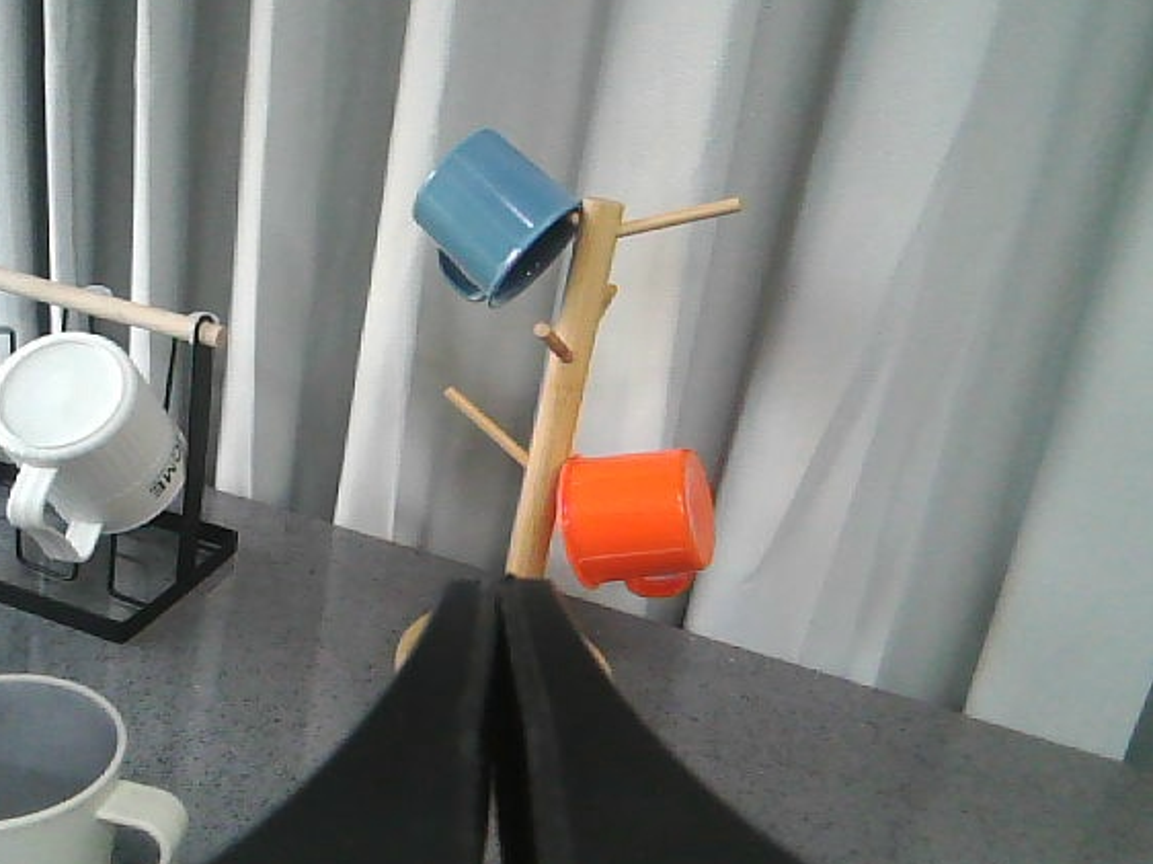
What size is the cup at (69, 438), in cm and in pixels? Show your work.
True span ≈ 11.5 cm
Edges: (14, 355), (129, 528)
Apparent span = sqrt((129 - 14)^2 + (528 - 355)^2) = 208 px
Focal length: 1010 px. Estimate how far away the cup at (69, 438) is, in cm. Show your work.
Distance = focal length * true span / apparent span = 1010 * 11.5 / 208 = 55.8 cm
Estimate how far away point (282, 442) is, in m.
0.78
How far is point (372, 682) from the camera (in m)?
0.59
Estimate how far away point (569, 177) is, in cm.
67.8
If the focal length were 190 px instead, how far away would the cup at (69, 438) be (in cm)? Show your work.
Distance = focal length * true span / apparent span = 190 * 11.5 / 208 = 10.5 cm
